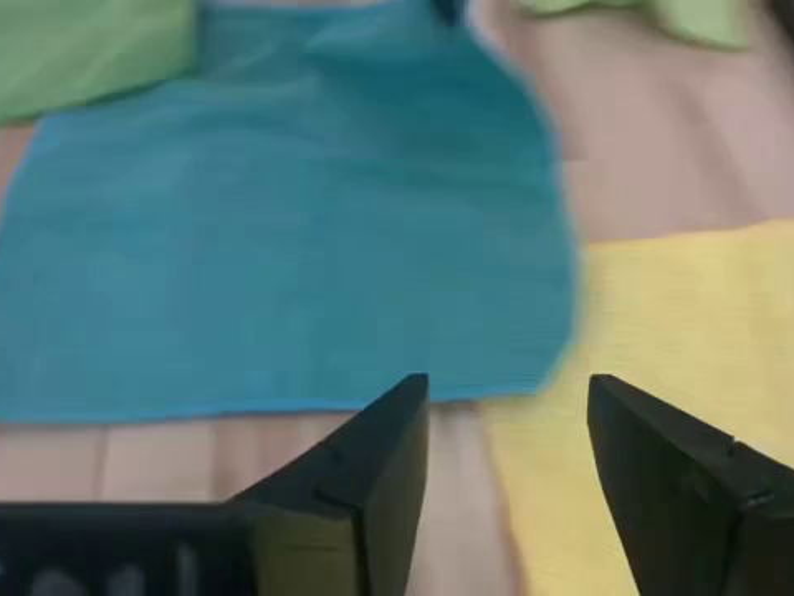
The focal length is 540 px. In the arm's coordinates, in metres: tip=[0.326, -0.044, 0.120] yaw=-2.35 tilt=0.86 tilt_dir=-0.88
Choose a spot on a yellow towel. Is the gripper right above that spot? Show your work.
Yellow towel: at (789, 325)
Going straight down, the gripper lands at: (448, 496)
Offset right in the picture ≈ 0.182 m
Offset up in the picture ≈ 0.089 m
Picture right, in the arm's axes = (cos(yaw), sin(yaw)) = (cos(-2.35), sin(-2.35)) = (-0.703, -0.711)
Picture up, in the arm's axes = (-sin(yaw), cos(yaw)) = (0.711, -0.703)
Move = offset right × picture right + offset up × picture up = 0.182 × (-0.703, -0.711) + 0.089 × (0.711, -0.703) = (-0.065, -0.192) m
Target = tip + move = (0.326, -0.044) + (-0.065, -0.192) = (0.261, -0.236) m
Length of the move = √((-0.065)² + (-0.192)²) = 0.203 m
Lined up (within 0.02 m)? 0.203 ≥ 0.02, so no
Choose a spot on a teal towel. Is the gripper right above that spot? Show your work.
Teal towel: at (282, 239)
Going straight down, the gripper lands at: (448, 496)
Offset right in the picture ≈ -0.089 m
Offset up in the picture ≈ 0.127 m
Picture right, in the arm's axes = (cos(yaw), sin(yaw)) = (cos(-2.35), sin(-2.35)) = (-0.703, -0.711)
Picture up, in the arm's axes = (-sin(yaw), cos(yaw)) = (0.711, -0.703)
Move = offset right × picture right + offset up × picture up = -0.089 × (-0.703, -0.711) + 0.127 × (0.711, -0.703) = (0.153, -0.026) m
Target = tip + move = (0.326, -0.044) + (0.153, -0.026) = (0.479, -0.070) m
Length of the move = √(0.153² + (-0.026)²) = 0.155 m
Lined up (within 0.02 m)? 0.155 ≥ 0.02, so no
